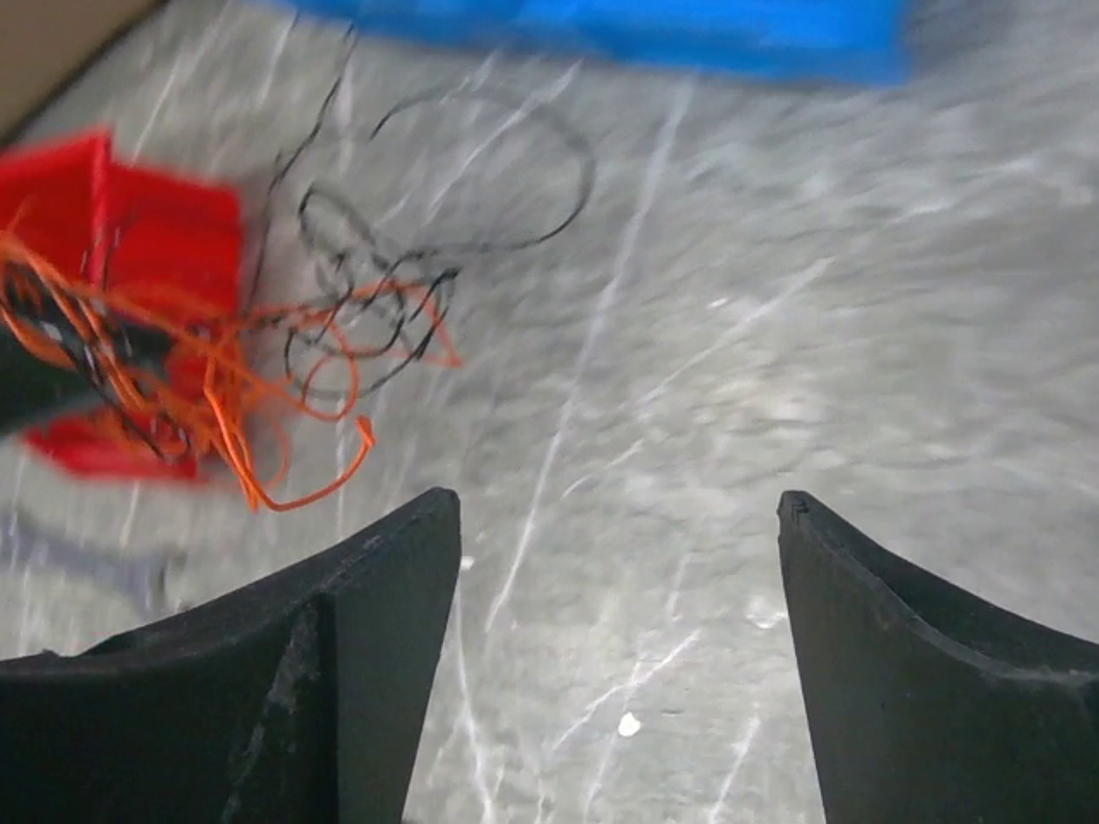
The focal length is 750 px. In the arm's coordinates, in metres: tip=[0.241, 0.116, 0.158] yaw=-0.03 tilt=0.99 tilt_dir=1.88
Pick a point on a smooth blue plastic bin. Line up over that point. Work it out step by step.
Smooth blue plastic bin: pixel (814, 42)
Where the gripper would land: (814, 470)
Gap right in the image ≈ 0.017 m
Gap up in the image ≈ 0.137 m
Image right, in the arm's axes = (cos(yaw), sin(yaw)) = (cos(-0.03), sin(-0.03)) = (1.000, -0.030)
Image up, in the arm's axes = (-sin(yaw), cos(yaw)) = (0.030, 1.000)
Move = gap right × image right + gap up × image up = 0.017 × (1.000, -0.030) + 0.137 × (0.030, 1.000) = (0.021, 0.136) m
New position = tip + move = (0.241, 0.116) + (0.021, 0.136) = (0.262, 0.252) m
Distance to move = √(0.021² + 0.136²) = 0.138 m
Lined up already (within 0.02 m)? 0.138 ≥ 0.02, so no
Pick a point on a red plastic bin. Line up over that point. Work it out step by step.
Red plastic bin: pixel (131, 224)
Where the gripper would land: (814, 470)
Gap right in the image ≈ -0.324 m
Gap up in the image ≈ 0.120 m
Image right, in the arm's axes = (cos(yaw), sin(yaw)) = (cos(-0.03), sin(-0.03)) = (1.000, -0.030)
Image up, in the arm's axes = (-sin(yaw), cos(yaw)) = (0.030, 1.000)
Move = gap right × image right + gap up × image up = -0.324 × (1.000, -0.030) + 0.120 × (0.030, 1.000) = (-0.320, 0.130) m
New position = tip + move = (0.241, 0.116) + (-0.320, 0.130) = (-0.079, 0.246) m
Distance to move = √((-0.320)² + 0.130²) = 0.345 m
Lined up already (within 0.02 m)? 0.345 ≥ 0.02, so no
